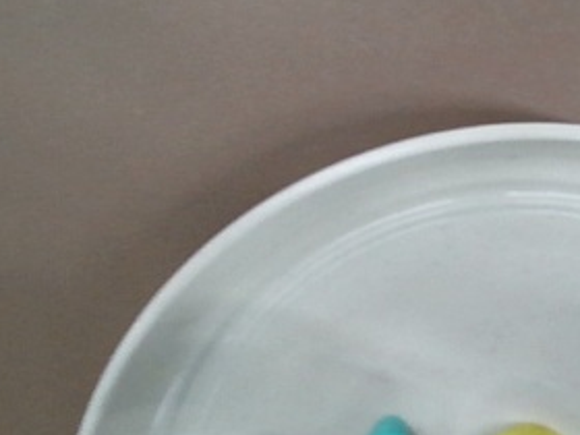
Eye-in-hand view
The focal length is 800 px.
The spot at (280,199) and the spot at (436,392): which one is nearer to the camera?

The spot at (280,199).

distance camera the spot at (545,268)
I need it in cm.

Approximately 17.3 centimeters.

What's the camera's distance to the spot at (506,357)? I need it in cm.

Approximately 17.9 centimeters.

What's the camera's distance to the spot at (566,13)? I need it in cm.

Approximately 16.7 centimeters.

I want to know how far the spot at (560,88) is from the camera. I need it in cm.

Approximately 17.1 centimeters.

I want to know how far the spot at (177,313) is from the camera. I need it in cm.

Approximately 17.0 centimeters.

